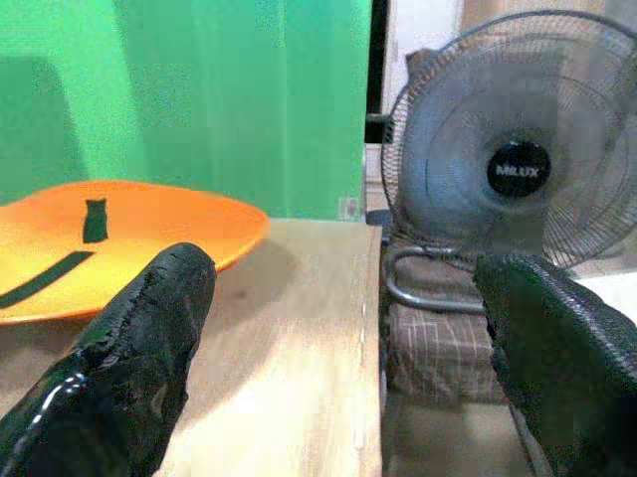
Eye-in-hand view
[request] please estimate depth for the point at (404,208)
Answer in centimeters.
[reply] 77
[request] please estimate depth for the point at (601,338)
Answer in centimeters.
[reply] 6
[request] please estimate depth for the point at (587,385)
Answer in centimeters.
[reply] 6
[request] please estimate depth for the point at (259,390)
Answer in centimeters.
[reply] 25
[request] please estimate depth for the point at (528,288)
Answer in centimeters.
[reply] 8
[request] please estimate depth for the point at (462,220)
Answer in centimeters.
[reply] 73
